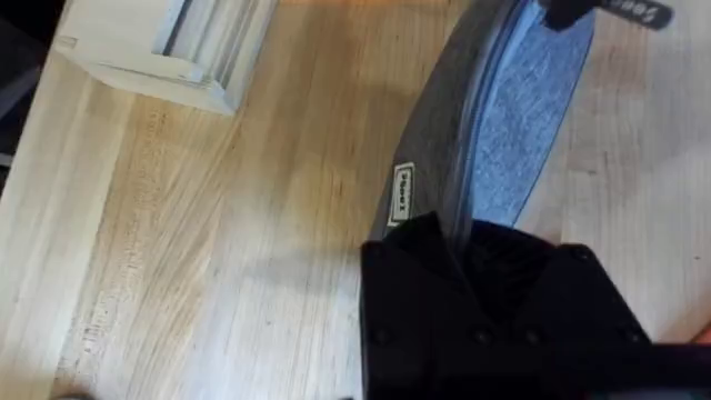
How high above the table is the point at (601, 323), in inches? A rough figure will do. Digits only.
7
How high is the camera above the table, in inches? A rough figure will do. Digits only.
11
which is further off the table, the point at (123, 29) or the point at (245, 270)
point at (123, 29)
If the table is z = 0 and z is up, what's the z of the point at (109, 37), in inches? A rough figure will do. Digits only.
2
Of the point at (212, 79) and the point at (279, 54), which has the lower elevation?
point at (279, 54)
